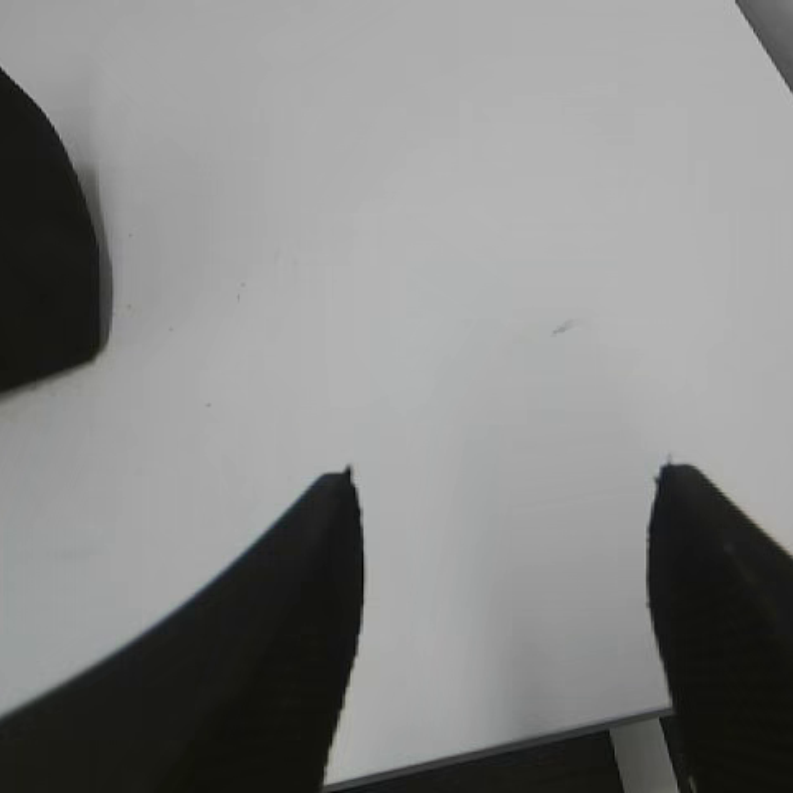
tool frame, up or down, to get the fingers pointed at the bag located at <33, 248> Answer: down
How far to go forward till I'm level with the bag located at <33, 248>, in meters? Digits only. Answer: 0.254
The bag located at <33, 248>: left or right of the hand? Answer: left
